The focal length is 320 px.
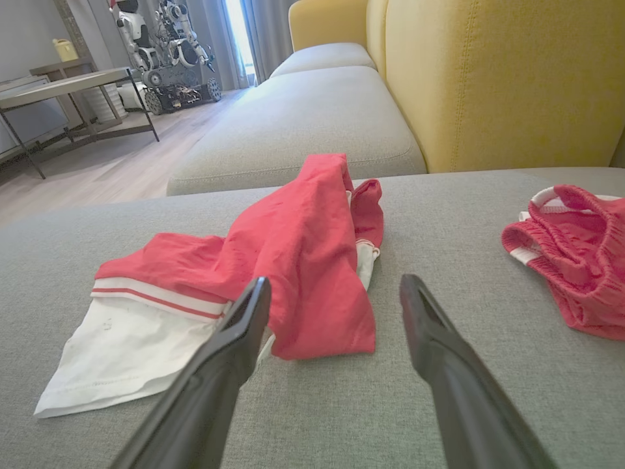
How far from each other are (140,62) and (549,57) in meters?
3.793

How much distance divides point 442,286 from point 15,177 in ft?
9.458

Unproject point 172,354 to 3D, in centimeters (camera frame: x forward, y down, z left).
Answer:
(23.6, 8.9, 10.4)

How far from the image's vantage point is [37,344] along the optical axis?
281 millimetres

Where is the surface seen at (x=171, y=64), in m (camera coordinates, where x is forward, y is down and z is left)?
(3.260, -1.637, 1.355)

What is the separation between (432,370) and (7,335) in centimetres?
39.2

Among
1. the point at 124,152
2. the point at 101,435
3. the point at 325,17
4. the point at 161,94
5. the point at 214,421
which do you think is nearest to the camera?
the point at 214,421

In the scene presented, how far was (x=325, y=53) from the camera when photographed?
210.0 cm

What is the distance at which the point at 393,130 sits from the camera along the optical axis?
0.726m

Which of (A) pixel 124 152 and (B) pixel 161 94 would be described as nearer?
(A) pixel 124 152

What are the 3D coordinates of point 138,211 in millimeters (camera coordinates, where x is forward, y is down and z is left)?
(493, -34, 258)

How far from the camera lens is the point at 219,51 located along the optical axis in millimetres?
3554

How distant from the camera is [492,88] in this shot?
1.652ft

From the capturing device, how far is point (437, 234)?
0.317 metres

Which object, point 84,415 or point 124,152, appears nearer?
point 84,415

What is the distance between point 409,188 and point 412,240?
0.128 meters

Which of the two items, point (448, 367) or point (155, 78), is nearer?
point (448, 367)

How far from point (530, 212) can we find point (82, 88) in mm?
2491

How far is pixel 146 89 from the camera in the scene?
10.639 ft

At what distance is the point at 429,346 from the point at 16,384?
333 millimetres

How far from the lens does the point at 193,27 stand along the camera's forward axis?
335.3 cm

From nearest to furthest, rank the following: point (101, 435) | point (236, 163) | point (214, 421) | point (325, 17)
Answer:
point (214, 421) → point (101, 435) → point (236, 163) → point (325, 17)

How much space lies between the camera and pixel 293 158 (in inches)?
26.59
